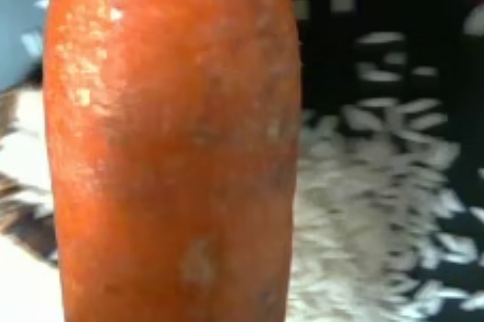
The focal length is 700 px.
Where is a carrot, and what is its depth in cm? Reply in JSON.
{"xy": [171, 30], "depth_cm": 6.4}
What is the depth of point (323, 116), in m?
0.146
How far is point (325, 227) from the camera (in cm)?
15.5
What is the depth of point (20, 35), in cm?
14.6
